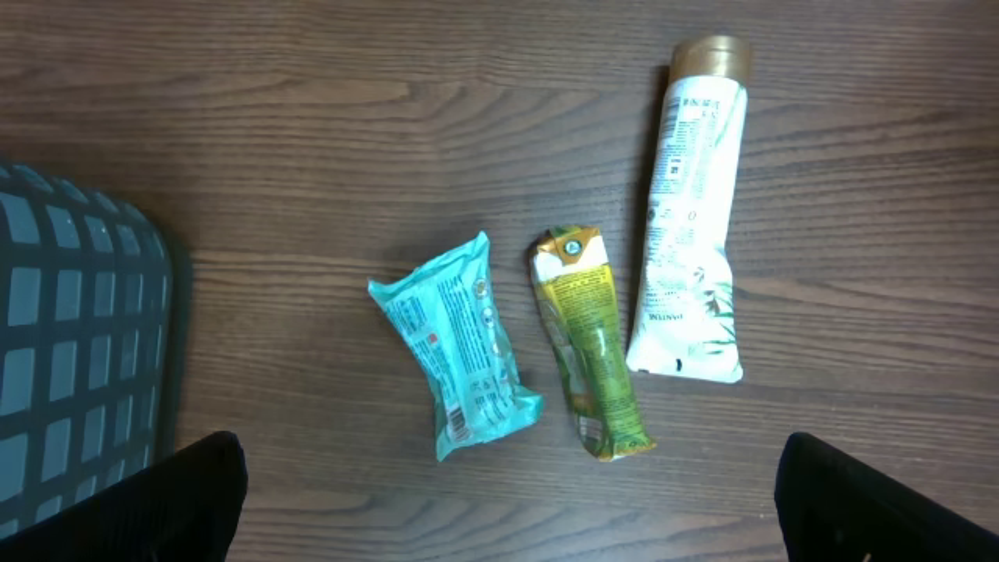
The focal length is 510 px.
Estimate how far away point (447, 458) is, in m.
0.347
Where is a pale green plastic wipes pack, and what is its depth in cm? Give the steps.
Pixel: (439, 305)
Edges: (427, 263), (499, 438)
Apparent size = √((499 − 427)² + (438 − 263)²) = 189 px
Physical size ≈ 12.0 cm
Depth = focal length × physical size ÷ apparent size = 510 × 12.0 ÷ 189 = 32.4 cm
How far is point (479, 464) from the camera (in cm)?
34.7
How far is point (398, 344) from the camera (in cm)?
34.9
